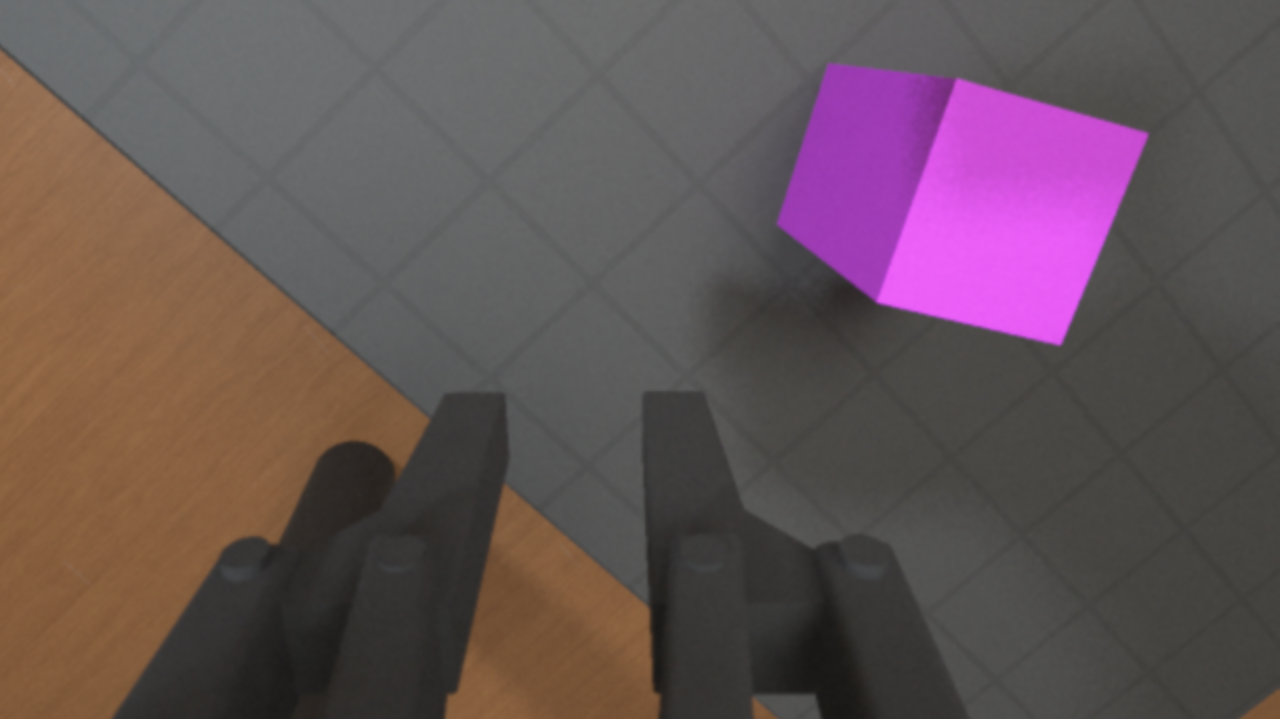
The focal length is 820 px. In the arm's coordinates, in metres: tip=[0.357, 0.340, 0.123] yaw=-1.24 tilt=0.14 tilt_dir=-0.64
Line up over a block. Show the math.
Block: at (957, 196)
Where the gripper would land: (550, 239)
Offset right in the image ≈ 0.075 m
Offset up in the image ≈ 0.022 m
Image right, in the arm's axes = (cos(yaw), sin(yaw)) = (cos(-1.24), sin(-1.24)) = (0.325, -0.946)
Image up, in the arm's axes = (-sin(yaw), cos(yaw)) = (0.946, 0.325)
Move = offset right × image right + offset up × image up = 0.075 × (0.325, -0.946) + 0.022 × (0.946, 0.325) = (0.045, -0.064) m
New position = tip + move = (0.357, 0.340) + (0.045, -0.064) = (0.402, 0.276) m
Length of the move = √(0.045² + (-0.064)²) = 0.078 m
Already lined up (within 0.02 m)? 0.078 ≥ 0.02, so no
